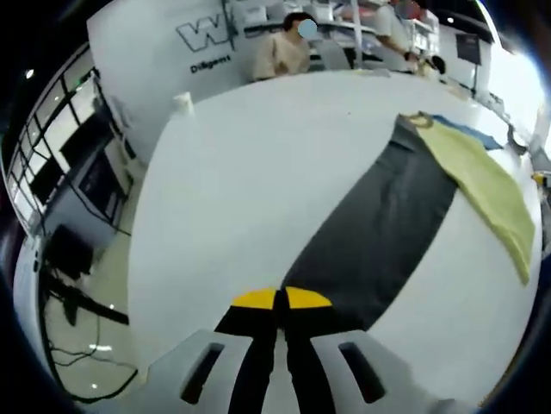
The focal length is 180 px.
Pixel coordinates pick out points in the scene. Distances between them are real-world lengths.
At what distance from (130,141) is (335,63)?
8.280ft

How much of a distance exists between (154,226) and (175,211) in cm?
5.7

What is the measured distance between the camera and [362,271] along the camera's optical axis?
0.176 m

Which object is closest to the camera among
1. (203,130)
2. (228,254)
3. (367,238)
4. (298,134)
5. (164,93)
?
(367,238)

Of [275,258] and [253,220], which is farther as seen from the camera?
[253,220]

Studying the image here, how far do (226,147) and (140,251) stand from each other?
1.078 feet

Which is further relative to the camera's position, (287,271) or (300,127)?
(300,127)

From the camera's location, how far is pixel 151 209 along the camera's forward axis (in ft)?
1.152

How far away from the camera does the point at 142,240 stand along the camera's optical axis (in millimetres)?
291

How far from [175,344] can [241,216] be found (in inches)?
8.49

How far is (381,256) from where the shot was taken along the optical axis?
0.594 feet

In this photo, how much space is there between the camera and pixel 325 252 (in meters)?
0.198

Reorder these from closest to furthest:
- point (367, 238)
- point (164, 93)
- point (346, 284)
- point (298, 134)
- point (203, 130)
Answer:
point (346, 284)
point (367, 238)
point (298, 134)
point (203, 130)
point (164, 93)

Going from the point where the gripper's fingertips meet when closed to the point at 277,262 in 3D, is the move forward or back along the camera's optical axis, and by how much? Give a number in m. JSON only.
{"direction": "forward", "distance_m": 0.092}

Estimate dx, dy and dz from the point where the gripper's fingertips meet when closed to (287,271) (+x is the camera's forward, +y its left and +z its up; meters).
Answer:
(0.082, -0.011, -0.023)

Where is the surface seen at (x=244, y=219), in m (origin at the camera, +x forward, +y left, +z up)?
(0.272, 0.053, -0.017)

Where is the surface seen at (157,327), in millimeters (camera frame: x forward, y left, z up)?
(174, 171, -167)

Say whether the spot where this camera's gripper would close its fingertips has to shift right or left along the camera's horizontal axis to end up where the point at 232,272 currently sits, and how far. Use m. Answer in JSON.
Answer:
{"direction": "left", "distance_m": 0.058}

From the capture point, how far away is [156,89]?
1.476 metres

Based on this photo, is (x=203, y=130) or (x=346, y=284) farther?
(x=203, y=130)

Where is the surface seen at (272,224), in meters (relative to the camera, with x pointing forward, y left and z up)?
(0.255, 0.010, -0.023)

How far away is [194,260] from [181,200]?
156 mm

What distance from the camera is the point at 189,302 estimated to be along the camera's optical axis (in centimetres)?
19.7

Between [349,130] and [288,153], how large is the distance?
168 mm

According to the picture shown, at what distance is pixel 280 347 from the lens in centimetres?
14.5

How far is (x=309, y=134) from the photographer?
0.406 m

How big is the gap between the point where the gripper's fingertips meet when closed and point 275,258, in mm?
97
